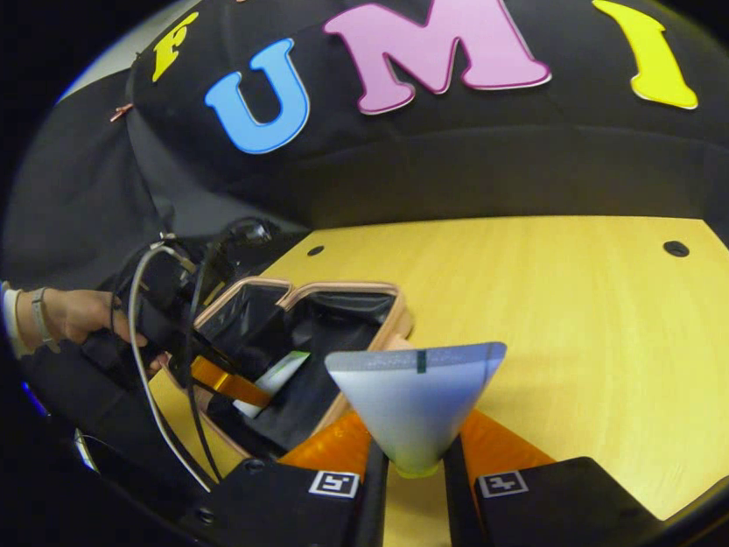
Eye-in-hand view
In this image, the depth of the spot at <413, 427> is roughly 2.8in.
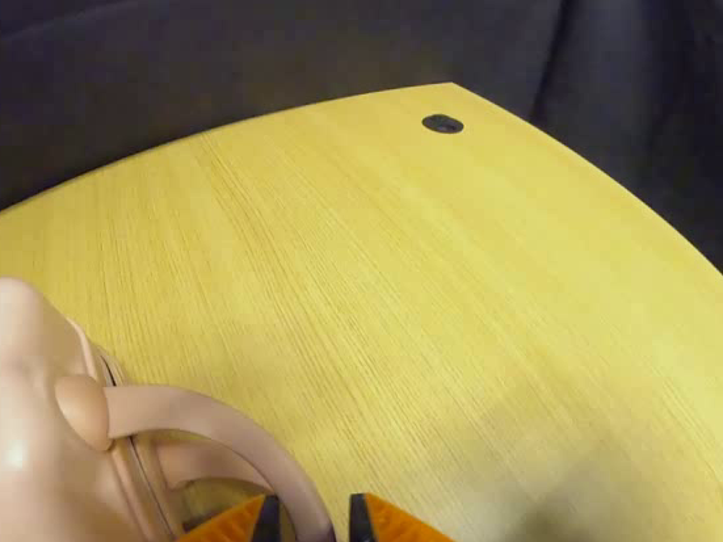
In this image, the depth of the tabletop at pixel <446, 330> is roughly 12.2in.
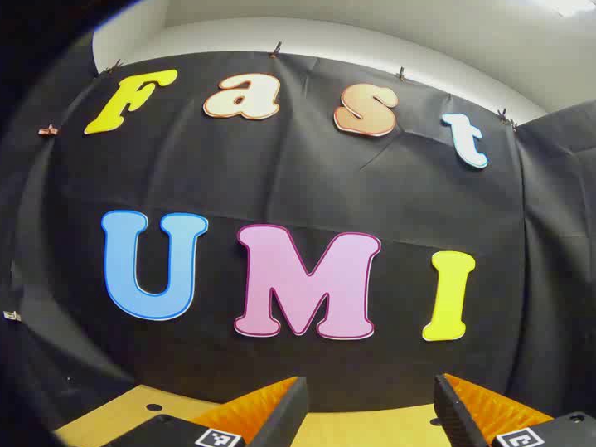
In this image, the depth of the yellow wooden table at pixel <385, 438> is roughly 17.9in.
